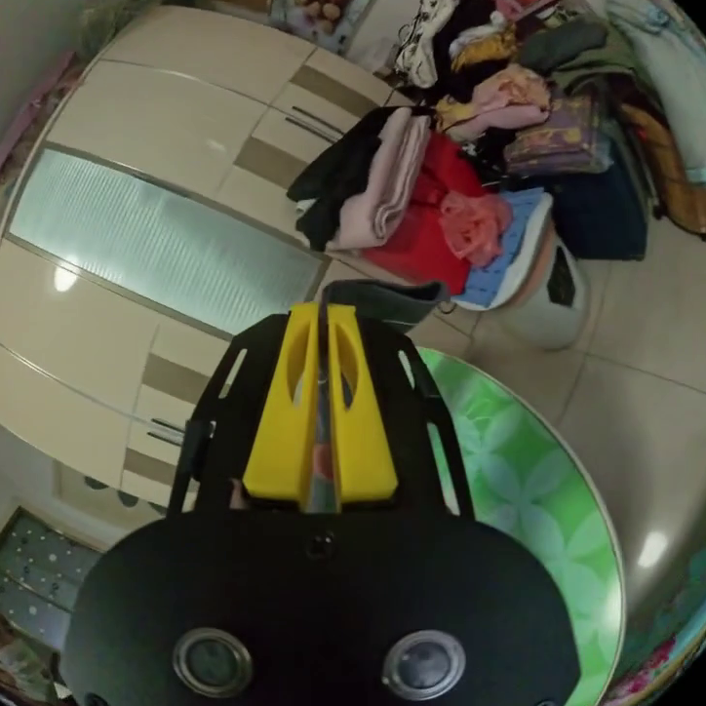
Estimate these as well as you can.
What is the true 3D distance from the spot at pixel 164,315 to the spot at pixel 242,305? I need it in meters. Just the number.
0.288

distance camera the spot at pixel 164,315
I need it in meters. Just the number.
0.794

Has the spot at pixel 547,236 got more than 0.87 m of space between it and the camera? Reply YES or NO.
NO

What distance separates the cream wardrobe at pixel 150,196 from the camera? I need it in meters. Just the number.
0.669

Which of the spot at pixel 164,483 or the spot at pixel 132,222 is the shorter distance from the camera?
spot at pixel 132,222

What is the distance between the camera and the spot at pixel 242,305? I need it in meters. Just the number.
0.891

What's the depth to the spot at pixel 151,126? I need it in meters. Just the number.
0.583

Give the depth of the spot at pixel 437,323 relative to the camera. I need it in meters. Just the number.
1.198

